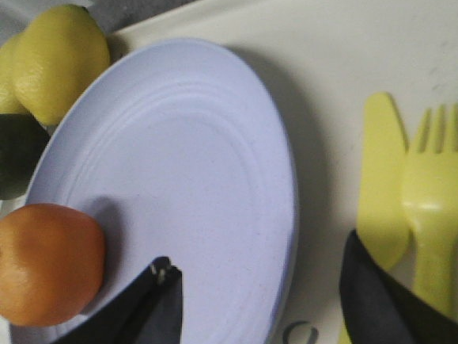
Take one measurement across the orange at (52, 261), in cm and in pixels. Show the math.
Real size ≈ 6.7 cm
Endpoints: (52, 204), (52, 324)
Apparent size = 324 - 204 = 120 px
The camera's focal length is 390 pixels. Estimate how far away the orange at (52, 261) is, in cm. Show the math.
Depth = focal length · real size / apparent size = 390 · 6.7 / 120 = 21.8 cm
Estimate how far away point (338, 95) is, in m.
0.19
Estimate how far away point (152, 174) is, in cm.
25.3
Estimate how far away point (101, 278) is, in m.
0.24
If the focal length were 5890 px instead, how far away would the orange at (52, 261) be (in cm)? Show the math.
Depth = focal length · real size / apparent size = 5890 · 6.7 / 120 = 328.9 cm
